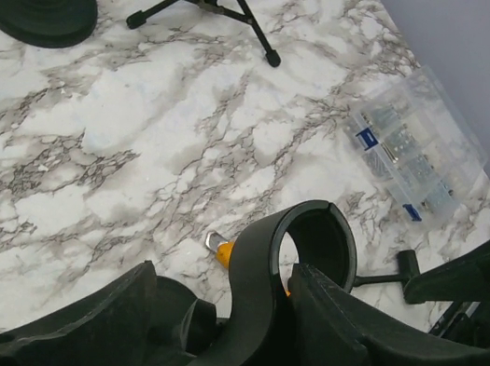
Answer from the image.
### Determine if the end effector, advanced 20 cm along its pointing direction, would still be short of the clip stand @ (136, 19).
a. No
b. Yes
b.

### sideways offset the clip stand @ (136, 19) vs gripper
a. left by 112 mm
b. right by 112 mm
a.

